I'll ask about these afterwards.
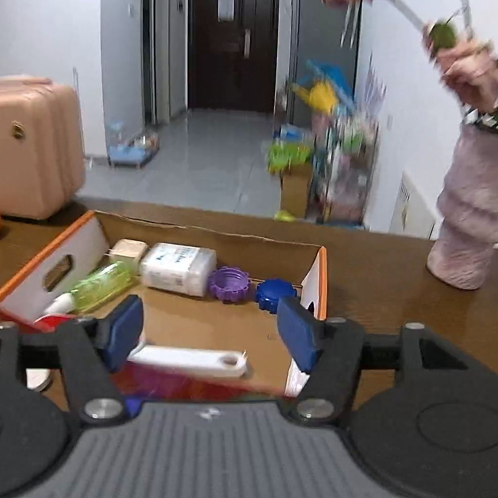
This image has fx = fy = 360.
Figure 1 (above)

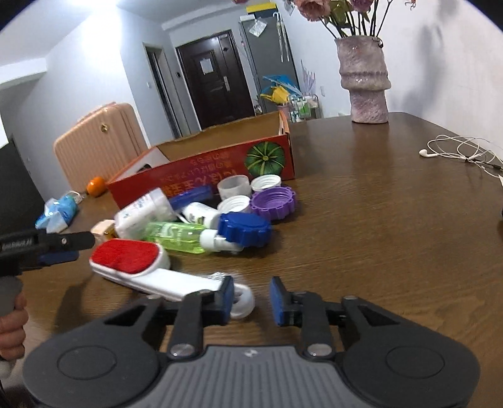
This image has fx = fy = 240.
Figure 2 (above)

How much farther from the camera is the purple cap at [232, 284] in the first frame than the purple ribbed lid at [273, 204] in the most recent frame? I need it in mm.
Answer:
179mm.
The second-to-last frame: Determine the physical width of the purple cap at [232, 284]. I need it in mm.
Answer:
~54mm.
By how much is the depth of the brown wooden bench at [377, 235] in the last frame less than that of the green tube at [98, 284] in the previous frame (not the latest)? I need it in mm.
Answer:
222mm.
